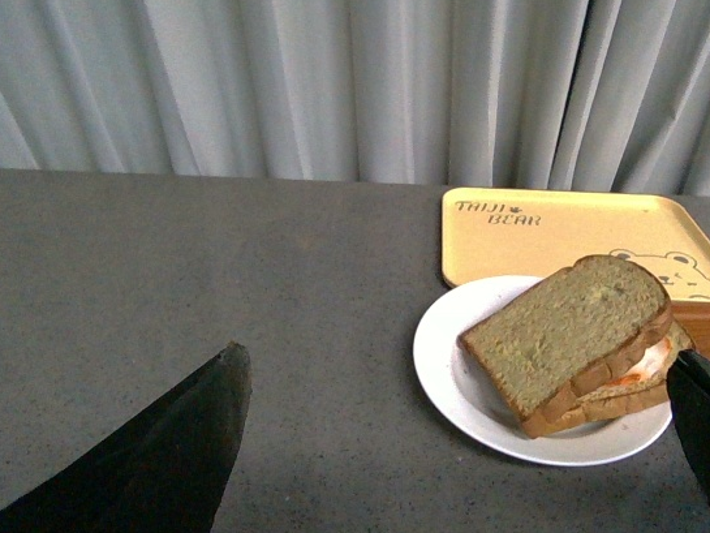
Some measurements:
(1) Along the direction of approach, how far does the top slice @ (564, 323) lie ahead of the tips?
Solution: approx. 227 mm
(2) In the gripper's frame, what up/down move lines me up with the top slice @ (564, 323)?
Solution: 166 mm down
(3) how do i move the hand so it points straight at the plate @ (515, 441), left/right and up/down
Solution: 62 mm to the right, 210 mm down
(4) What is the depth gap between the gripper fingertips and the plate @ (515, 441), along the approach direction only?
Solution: approx. 158 mm
